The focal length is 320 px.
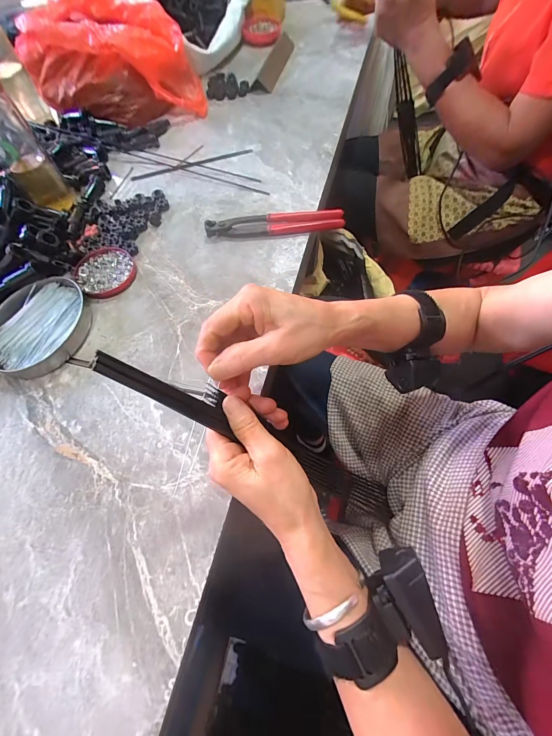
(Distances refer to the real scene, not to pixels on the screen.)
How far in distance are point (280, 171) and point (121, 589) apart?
1.941 ft

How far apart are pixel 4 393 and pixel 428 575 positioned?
0.542m

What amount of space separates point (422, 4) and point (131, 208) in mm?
506

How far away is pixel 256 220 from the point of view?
46.3 cm

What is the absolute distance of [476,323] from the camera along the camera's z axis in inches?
13.53

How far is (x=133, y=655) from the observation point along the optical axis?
0.258m

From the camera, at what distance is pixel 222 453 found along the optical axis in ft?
0.822

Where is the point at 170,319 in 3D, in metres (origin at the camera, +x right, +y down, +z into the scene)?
(-0.136, -0.062, 0.408)

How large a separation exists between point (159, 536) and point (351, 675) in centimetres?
18.7

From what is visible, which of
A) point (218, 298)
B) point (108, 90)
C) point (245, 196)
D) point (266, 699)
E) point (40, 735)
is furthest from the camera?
point (266, 699)

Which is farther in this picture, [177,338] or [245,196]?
[245,196]

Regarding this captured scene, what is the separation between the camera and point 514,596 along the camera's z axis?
0.286m

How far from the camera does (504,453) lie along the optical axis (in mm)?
322

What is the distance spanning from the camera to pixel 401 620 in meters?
0.232

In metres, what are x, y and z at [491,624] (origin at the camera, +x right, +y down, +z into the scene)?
(0.190, 0.227, 0.279)

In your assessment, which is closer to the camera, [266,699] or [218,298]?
[218,298]

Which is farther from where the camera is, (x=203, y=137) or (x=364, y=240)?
(x=364, y=240)

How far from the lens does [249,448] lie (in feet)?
0.817

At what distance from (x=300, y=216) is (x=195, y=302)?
20.2 cm

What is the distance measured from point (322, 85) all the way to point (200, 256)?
0.463 metres

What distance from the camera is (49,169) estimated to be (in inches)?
18.26

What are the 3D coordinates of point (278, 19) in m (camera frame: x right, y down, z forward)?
(0.006, -0.768, 0.696)

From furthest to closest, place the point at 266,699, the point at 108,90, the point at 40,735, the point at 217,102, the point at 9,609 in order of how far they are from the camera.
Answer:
the point at 266,699 > the point at 217,102 > the point at 108,90 > the point at 9,609 > the point at 40,735
